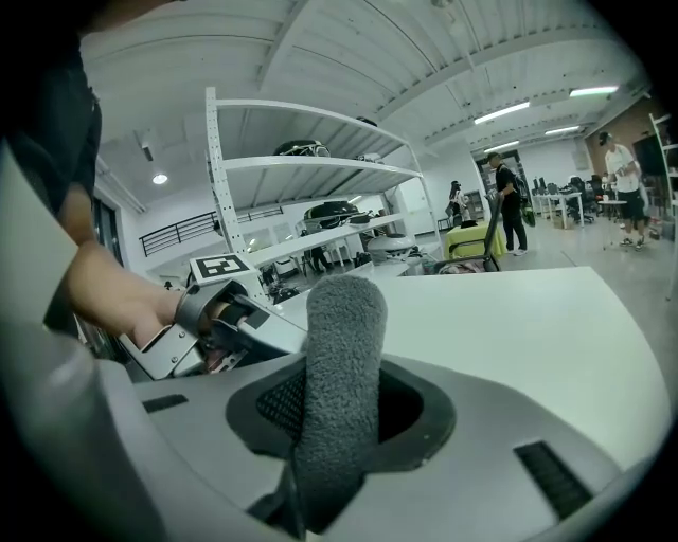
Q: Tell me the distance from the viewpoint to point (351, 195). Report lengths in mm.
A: 1704 mm
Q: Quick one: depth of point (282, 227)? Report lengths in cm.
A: 638.2 cm
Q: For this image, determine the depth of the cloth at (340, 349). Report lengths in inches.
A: 2.7 in
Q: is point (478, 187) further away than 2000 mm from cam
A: yep
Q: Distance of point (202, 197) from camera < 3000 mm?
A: nope
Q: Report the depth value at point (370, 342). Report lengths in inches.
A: 2.8 in
